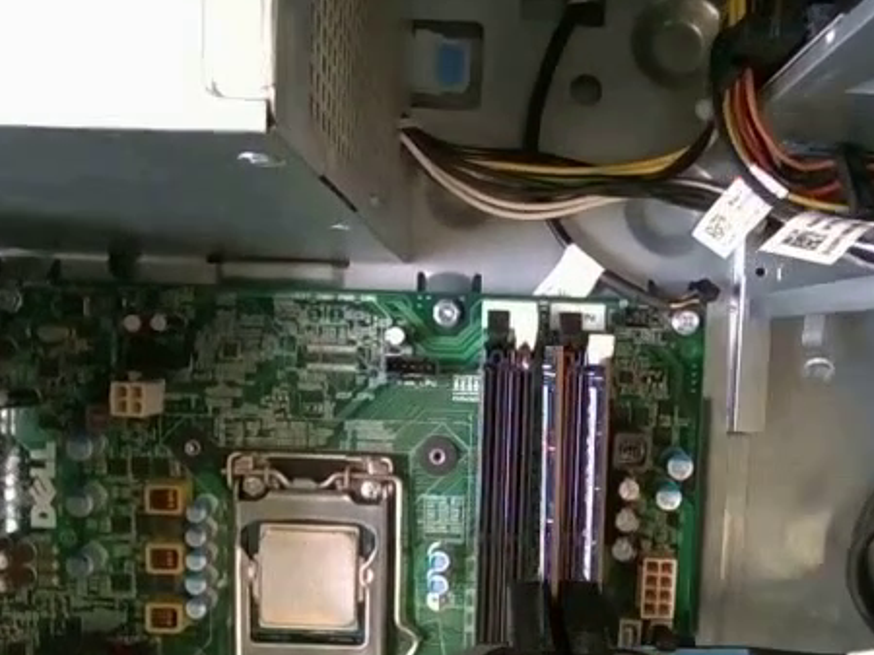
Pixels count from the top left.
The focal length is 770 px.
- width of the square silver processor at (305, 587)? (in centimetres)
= 3
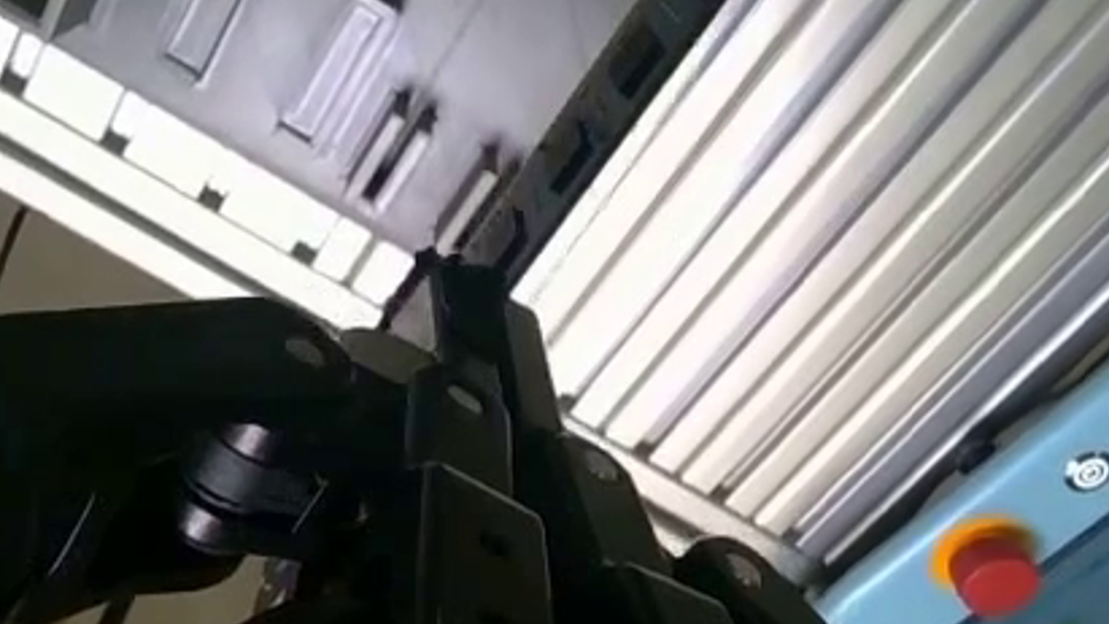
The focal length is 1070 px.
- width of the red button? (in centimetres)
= 3
